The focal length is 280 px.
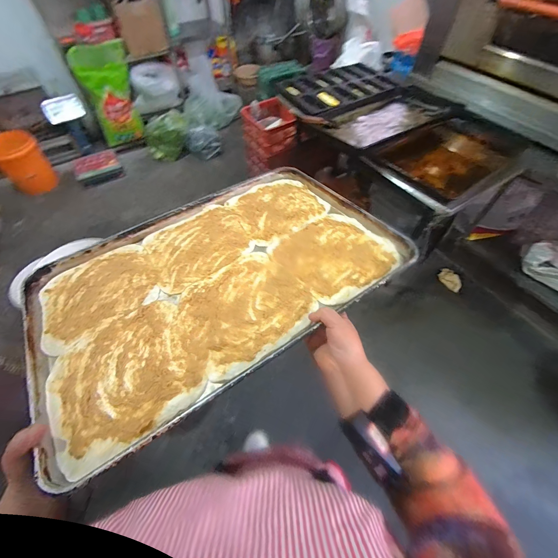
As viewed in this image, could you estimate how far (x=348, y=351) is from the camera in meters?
0.357

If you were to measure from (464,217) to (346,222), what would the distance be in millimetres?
1359

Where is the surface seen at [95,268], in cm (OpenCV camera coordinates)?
(-35.0, -2.0, 52.8)

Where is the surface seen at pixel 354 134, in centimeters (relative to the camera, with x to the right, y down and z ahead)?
(34.3, -66.1, 126.6)

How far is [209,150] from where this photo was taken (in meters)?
2.446

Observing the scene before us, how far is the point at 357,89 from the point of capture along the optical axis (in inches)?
60.93

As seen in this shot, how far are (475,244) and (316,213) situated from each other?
5.672ft

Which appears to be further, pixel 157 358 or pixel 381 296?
pixel 381 296

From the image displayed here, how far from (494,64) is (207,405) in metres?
2.130

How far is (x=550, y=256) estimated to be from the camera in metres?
1.392

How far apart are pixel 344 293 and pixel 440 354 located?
1707 millimetres

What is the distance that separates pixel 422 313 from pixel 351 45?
6.007ft

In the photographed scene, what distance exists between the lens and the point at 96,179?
2169 millimetres

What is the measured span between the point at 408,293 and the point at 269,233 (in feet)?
4.688

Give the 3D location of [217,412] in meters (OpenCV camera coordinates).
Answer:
(-0.290, 0.627, 1.306)

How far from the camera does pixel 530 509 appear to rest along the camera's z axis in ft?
4.753

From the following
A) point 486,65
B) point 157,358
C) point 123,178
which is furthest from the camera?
point 123,178

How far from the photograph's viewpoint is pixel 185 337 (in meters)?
0.417

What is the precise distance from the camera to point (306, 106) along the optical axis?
4.912ft

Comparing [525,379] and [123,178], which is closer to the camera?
[525,379]

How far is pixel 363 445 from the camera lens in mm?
304

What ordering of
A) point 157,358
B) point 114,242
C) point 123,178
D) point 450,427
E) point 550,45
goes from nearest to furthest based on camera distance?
point 157,358, point 114,242, point 550,45, point 450,427, point 123,178
